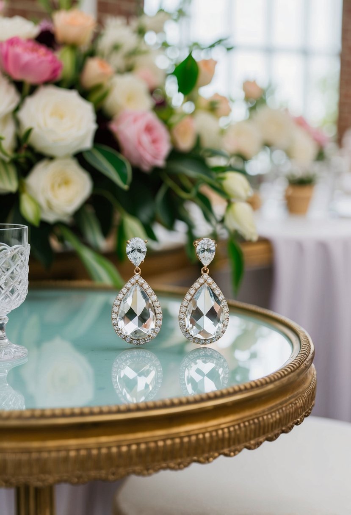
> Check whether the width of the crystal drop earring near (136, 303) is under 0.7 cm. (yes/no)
no
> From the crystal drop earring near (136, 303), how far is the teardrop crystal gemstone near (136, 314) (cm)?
0.5
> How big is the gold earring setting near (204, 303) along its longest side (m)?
0.042
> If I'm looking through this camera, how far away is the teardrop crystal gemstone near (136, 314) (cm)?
38.1
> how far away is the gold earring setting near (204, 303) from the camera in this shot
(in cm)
38.3
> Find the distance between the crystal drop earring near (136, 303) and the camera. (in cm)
38.0
